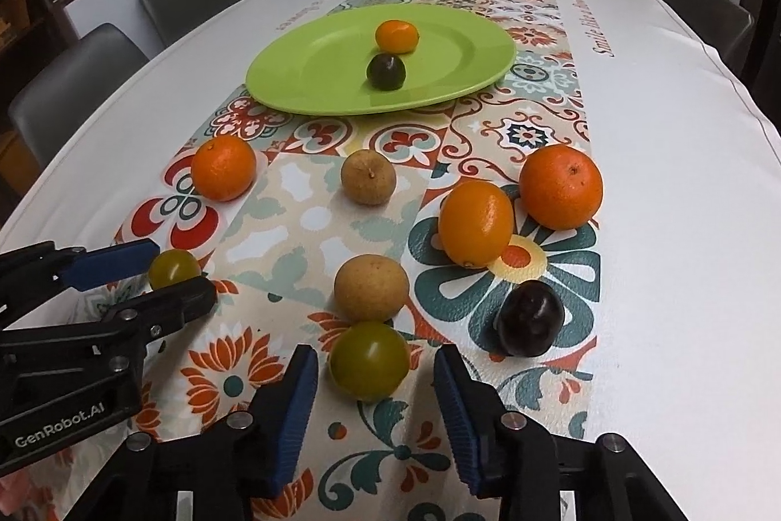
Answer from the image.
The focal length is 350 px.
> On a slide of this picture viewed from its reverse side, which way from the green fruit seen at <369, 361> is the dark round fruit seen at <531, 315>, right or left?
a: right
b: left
b
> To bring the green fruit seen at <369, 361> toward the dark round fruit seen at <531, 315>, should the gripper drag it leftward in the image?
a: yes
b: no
b
